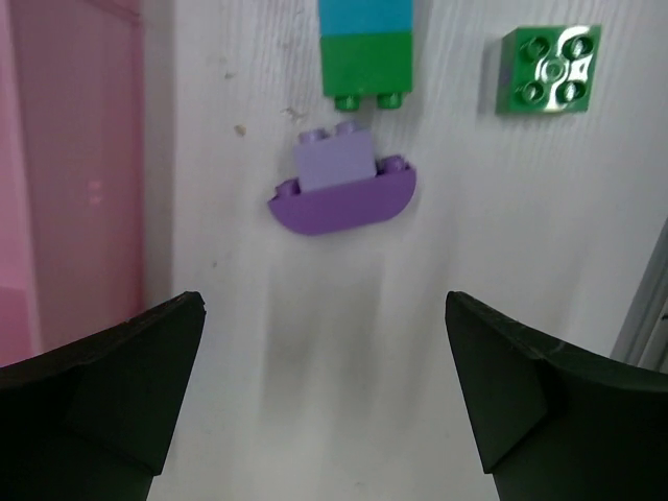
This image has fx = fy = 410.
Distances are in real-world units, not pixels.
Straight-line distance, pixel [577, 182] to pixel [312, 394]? 7.0 in.
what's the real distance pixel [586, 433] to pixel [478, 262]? 5.7 in.
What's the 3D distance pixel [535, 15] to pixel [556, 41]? 1.0 in.
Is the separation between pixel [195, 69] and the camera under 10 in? Yes.
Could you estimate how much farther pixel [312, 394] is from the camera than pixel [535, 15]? 2.6 in.
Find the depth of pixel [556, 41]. 6.1 in.
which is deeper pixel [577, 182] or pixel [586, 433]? Pixel [577, 182].
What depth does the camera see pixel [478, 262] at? 8.0 in.
